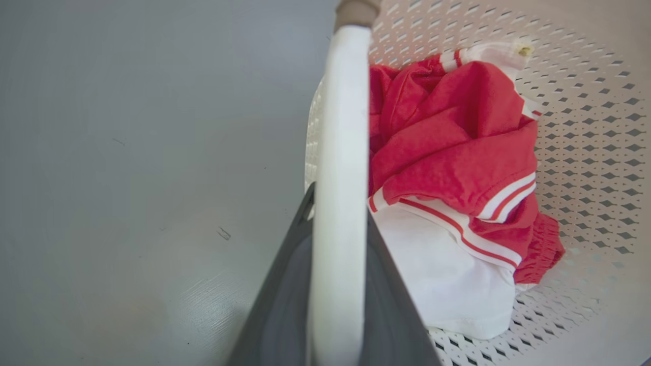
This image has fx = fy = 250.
The spot at (x=519, y=160) lies at roughly 158 mm from the camera.
As far as I can tell, the spot at (x=430, y=264) is 160 mm from the camera.
Looking through the camera, the spot at (x=425, y=147) is about 154 mm away.
In camera coordinates, the spot at (x=404, y=143) has a depth of 156 mm.
The scene depth at the spot at (x=503, y=280) is 157 mm.
